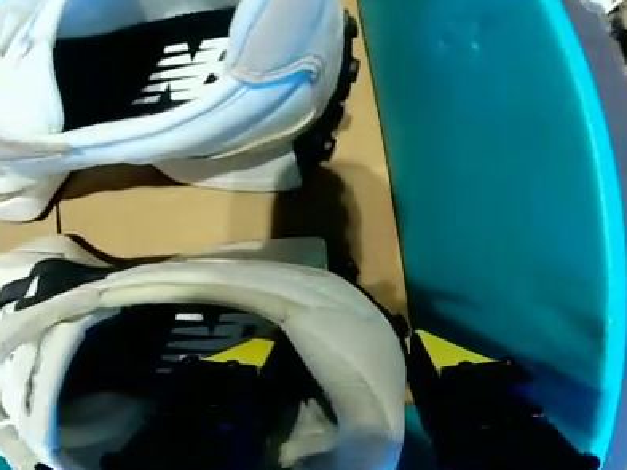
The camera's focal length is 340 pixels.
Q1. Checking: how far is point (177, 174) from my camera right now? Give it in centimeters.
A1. 16.3 cm

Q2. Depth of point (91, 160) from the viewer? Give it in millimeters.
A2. 89 mm

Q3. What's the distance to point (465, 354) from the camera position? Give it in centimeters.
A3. 9.7 cm

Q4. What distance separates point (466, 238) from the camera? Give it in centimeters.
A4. 11.6 cm

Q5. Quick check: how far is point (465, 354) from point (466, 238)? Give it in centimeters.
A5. 4.3 cm

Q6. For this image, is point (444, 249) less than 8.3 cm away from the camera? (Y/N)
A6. N

